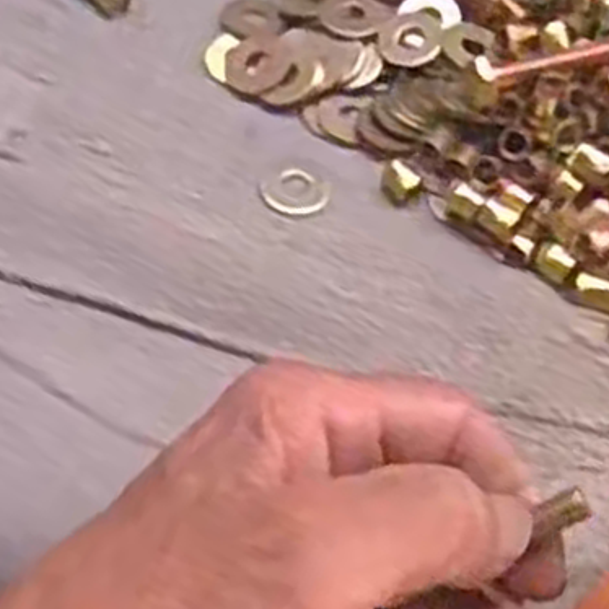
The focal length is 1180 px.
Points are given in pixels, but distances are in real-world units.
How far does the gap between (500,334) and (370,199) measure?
5.8 cm

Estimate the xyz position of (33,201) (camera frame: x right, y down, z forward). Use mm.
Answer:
(-76, -29, 332)

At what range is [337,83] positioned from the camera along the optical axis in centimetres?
36.0

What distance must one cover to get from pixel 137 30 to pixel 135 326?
112mm

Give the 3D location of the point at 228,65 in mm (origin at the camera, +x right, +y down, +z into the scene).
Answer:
(-24, -74, 366)

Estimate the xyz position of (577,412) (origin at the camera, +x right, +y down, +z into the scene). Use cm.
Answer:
(7.0, 2.8, 30.4)

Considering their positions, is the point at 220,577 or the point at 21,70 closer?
the point at 220,577

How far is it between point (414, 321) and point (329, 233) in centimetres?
3.8

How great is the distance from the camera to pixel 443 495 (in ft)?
0.70

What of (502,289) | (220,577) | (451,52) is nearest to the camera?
(220,577)

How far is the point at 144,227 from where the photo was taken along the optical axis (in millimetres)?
331

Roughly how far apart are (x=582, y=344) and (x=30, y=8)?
0.655ft

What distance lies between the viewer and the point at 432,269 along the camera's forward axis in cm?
33.2

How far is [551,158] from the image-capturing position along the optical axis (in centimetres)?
33.8

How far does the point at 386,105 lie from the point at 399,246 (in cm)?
5.0

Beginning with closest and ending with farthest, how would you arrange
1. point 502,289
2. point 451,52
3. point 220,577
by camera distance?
point 220,577 < point 502,289 < point 451,52

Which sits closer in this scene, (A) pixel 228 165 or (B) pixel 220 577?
(B) pixel 220 577

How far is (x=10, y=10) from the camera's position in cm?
37.0

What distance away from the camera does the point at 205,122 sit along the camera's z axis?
14.07 inches

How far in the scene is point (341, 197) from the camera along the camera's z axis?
0.34 m

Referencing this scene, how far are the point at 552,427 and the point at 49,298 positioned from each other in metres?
0.14

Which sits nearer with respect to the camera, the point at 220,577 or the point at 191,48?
the point at 220,577

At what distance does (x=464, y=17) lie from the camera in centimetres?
37.2
